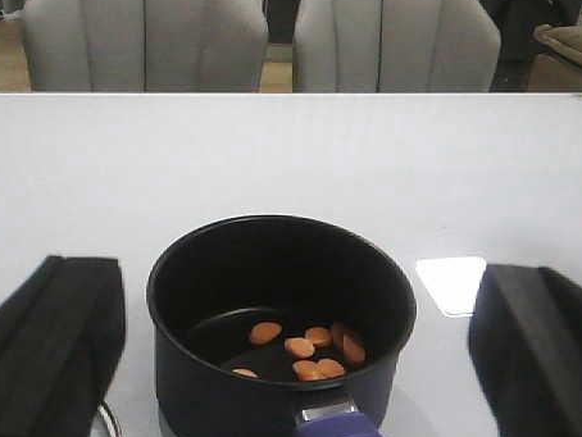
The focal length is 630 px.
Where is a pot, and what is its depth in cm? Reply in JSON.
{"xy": [294, 272], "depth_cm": 48.7}
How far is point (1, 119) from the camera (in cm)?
78.1
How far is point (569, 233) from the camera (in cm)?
66.0
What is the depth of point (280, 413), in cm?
34.3
